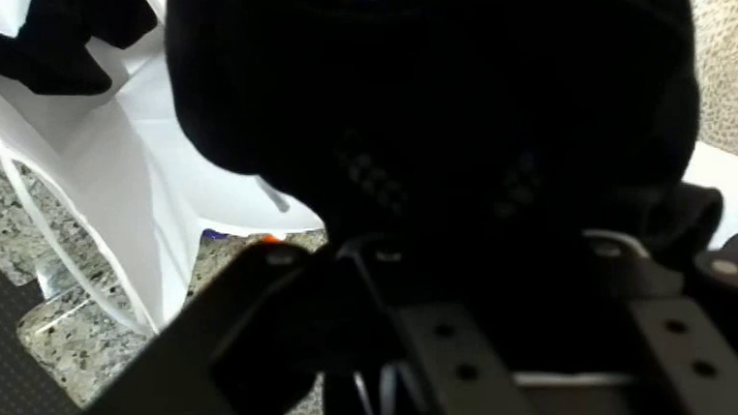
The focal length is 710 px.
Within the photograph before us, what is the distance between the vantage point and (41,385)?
172.2cm

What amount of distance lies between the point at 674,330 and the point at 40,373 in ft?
6.039

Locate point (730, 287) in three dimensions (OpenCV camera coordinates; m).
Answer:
(0.061, 0.013, 0.122)

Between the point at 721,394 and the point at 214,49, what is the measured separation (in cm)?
9.2

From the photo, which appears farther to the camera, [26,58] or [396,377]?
[26,58]

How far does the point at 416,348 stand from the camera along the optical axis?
0.313ft

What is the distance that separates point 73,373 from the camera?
631 millimetres

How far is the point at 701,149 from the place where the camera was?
0.573m

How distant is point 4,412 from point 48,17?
4.758 ft

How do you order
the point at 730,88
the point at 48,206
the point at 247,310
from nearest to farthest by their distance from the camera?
the point at 247,310, the point at 48,206, the point at 730,88

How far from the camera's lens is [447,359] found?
93mm

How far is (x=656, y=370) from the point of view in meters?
0.094

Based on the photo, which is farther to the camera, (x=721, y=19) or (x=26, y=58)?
(x=721, y=19)

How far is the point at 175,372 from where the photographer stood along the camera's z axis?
0.099 metres

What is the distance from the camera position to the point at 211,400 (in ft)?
0.311

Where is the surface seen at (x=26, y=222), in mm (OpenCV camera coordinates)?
(-322, 13, 667)

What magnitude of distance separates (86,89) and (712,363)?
1.896ft

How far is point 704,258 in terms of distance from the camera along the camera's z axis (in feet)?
0.436

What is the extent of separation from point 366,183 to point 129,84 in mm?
565

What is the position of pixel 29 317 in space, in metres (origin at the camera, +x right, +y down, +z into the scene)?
(-0.290, 0.094, 0.611)

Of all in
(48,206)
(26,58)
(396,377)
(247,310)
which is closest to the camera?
(396,377)

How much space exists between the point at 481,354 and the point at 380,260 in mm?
36
